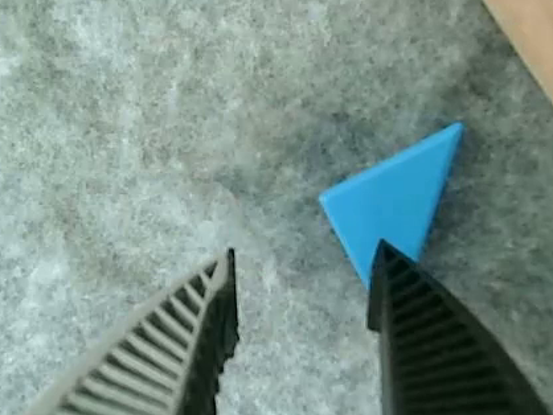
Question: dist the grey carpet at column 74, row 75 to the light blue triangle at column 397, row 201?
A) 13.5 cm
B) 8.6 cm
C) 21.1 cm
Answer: B

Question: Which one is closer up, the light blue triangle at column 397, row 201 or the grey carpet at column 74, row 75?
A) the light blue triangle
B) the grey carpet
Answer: A

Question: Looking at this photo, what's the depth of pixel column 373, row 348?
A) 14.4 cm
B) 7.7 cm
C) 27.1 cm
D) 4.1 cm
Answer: A

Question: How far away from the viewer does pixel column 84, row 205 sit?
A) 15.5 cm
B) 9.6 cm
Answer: A

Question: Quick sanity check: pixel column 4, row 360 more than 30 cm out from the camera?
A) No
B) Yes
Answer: A

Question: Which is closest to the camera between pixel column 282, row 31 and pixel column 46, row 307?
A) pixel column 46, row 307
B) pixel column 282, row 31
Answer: B

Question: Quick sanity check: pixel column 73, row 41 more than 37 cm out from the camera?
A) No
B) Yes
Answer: A

